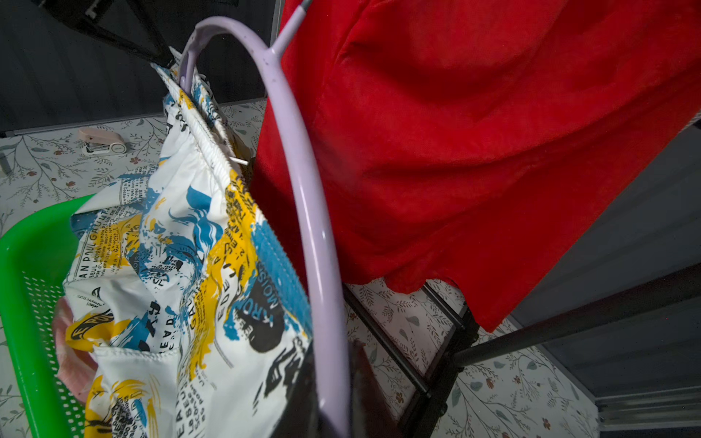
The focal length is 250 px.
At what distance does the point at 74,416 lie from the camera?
0.225m

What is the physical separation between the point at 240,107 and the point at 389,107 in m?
0.642

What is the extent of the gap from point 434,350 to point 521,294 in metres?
0.187

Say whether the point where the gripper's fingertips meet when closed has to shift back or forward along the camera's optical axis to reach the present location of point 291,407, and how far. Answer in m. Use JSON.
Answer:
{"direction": "back", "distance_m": 0.034}

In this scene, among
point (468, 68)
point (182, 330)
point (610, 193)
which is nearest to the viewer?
point (468, 68)

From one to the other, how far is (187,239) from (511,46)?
0.997ft

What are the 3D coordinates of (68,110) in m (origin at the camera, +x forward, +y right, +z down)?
(0.541, -0.600, -0.215)

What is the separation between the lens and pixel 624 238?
0.428 meters

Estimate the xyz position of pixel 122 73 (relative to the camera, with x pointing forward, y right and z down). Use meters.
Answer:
(0.563, -0.499, -0.303)

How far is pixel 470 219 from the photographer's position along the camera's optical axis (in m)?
0.366

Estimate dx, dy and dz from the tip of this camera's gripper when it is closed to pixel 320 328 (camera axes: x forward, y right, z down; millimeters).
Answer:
(-29, -6, -22)

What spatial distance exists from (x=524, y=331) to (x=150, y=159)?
71.6 cm

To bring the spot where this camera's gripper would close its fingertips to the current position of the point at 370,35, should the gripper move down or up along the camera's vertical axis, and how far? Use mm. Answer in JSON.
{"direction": "up", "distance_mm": 166}

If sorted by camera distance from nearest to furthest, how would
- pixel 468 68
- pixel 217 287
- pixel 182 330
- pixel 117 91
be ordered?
pixel 217 287 < pixel 468 68 < pixel 182 330 < pixel 117 91

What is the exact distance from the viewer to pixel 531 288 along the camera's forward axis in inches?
14.62

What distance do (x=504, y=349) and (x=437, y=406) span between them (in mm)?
130

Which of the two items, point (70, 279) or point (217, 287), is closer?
point (217, 287)

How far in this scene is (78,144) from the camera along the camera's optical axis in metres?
0.477

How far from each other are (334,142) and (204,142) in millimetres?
118

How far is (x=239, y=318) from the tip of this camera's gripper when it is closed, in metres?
0.059

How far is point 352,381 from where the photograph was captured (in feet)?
0.229

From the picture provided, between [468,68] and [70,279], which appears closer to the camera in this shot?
[468,68]

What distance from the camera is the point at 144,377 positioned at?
227 millimetres

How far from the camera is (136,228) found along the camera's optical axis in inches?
11.62

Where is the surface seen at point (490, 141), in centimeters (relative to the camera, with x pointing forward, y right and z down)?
(24.0, 14.8, -6.7)

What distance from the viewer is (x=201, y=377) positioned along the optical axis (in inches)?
5.27

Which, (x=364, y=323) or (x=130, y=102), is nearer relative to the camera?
(x=364, y=323)
